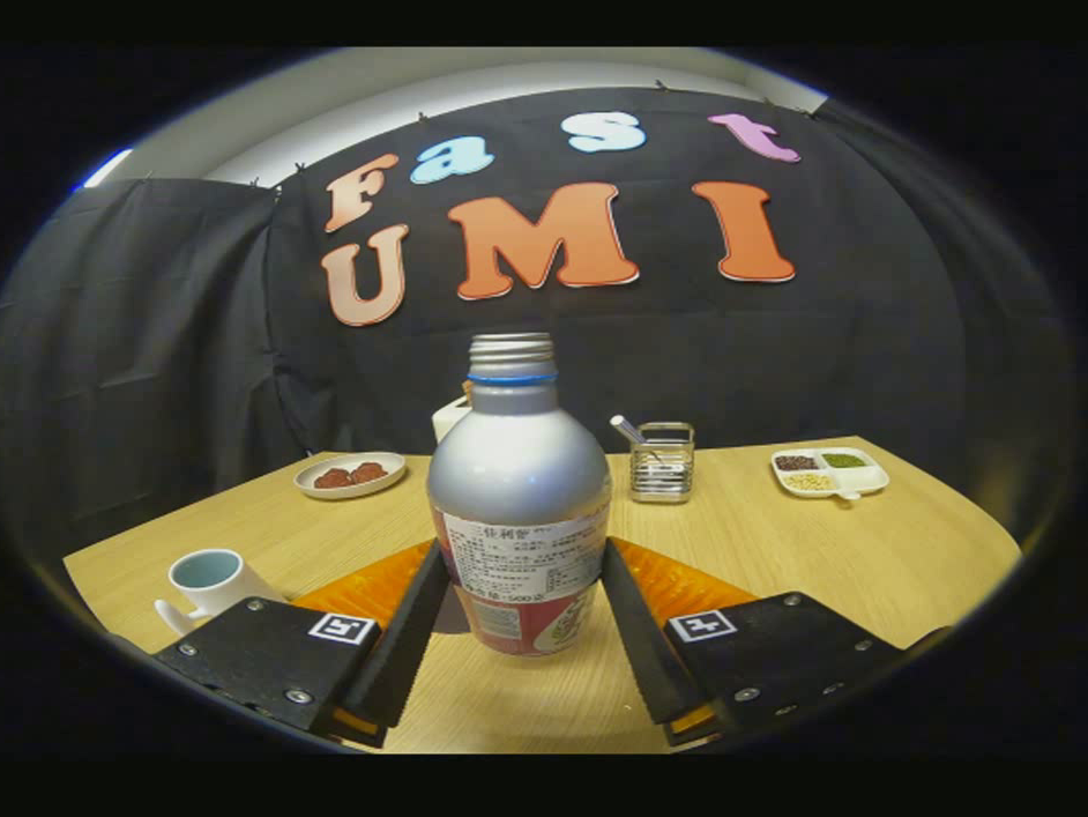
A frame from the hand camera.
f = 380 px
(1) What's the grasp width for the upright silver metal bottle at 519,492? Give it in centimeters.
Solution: ~5.8 cm
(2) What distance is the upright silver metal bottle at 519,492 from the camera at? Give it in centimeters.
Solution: ~10.5 cm
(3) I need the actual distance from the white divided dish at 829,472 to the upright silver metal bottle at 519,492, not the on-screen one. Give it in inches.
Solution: ~19.9 in
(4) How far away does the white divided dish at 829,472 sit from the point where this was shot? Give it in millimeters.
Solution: ~375 mm
